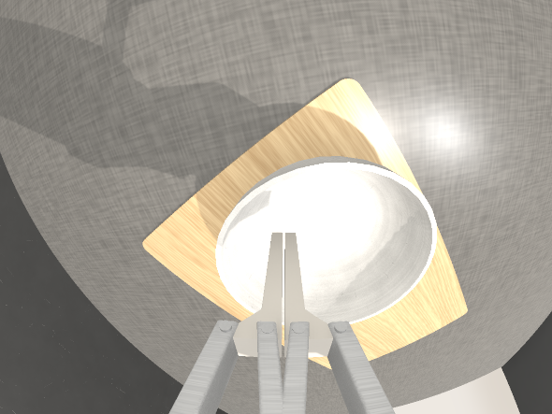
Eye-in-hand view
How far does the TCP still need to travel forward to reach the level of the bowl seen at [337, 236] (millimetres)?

45 mm

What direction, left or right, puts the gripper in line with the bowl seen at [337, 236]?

right

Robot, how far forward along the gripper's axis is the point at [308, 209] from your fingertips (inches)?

1.8 in

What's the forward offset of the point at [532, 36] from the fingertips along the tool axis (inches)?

2.0 in

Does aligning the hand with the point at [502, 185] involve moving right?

yes

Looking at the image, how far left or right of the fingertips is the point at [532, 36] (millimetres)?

right: 205 mm

